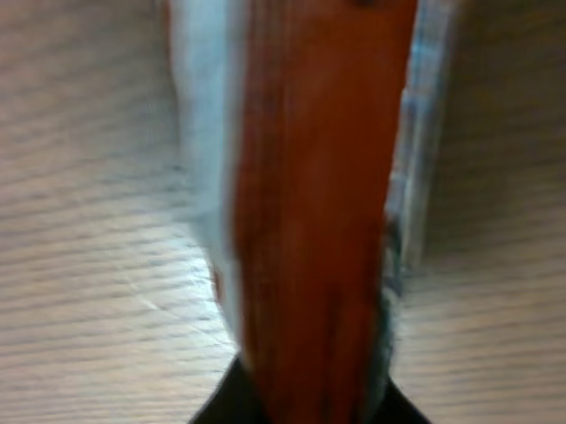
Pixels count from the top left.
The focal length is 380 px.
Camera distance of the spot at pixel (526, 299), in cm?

8.9cm

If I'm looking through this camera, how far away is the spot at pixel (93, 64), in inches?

2.7in

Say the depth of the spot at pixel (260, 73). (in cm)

6.5cm

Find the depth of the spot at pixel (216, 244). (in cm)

8.5cm

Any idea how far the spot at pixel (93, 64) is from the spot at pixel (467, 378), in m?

0.118m

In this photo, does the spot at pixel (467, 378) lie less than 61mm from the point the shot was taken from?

No

